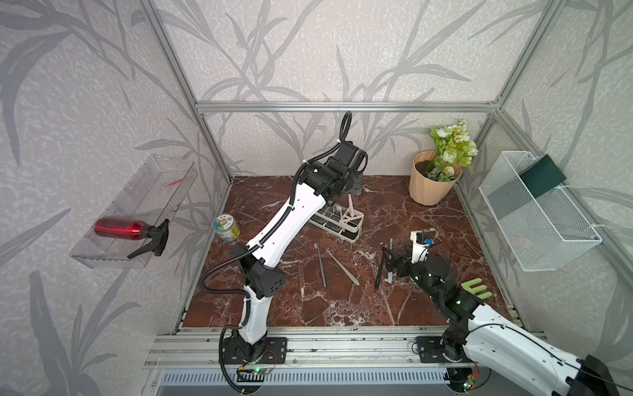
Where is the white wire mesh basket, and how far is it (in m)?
(551, 233), 0.610 m
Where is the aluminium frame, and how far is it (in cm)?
(440, 106), 97.6 cm
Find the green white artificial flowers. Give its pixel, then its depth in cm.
(454, 151), 93.3 cm
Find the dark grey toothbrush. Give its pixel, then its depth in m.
(316, 246), 0.980 m
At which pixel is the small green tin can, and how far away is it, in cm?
(225, 225), 95.4 cm
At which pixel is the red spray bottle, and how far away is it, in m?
(125, 228), 0.562 m
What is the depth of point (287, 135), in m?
1.088
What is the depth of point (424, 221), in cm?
106.8
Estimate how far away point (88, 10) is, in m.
0.566
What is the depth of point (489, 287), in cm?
87.8
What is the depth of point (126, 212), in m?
0.667
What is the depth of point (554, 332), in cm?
75.0
